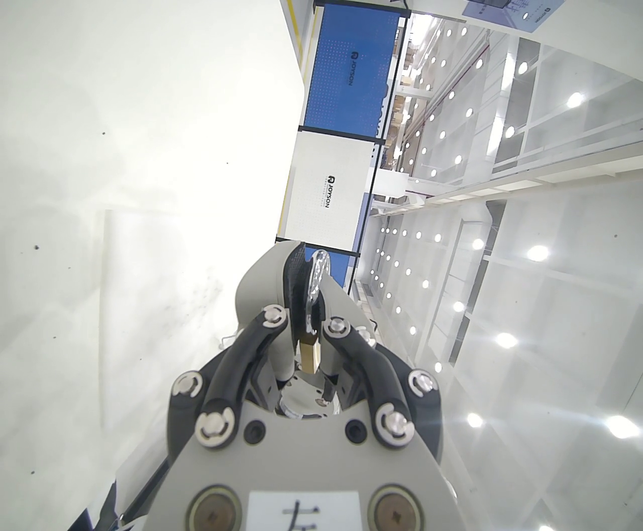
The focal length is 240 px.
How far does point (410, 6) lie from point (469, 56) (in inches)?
341.25

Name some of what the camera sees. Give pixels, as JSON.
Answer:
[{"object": "silver shackle", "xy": [317, 273]}]

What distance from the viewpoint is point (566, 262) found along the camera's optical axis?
5305 millimetres

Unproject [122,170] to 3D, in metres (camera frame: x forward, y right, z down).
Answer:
(0.167, -0.137, -0.068)

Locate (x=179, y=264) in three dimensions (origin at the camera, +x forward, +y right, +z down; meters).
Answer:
(0.268, -0.150, -0.001)

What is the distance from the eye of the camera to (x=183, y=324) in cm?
30.6

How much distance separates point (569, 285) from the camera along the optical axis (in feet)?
16.907

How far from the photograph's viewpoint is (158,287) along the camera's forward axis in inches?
9.53

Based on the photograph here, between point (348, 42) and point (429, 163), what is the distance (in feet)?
27.827

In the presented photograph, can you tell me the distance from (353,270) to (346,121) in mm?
1783

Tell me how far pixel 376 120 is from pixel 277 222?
270.1 cm

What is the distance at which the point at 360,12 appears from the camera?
2494 mm

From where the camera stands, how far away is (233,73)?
26.8 centimetres

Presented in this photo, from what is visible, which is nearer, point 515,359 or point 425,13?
point 425,13

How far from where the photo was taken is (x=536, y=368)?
5.389 metres

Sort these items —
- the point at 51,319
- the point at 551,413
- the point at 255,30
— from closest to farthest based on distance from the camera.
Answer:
the point at 51,319 < the point at 255,30 < the point at 551,413

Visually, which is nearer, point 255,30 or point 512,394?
point 255,30

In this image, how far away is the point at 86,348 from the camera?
172 mm
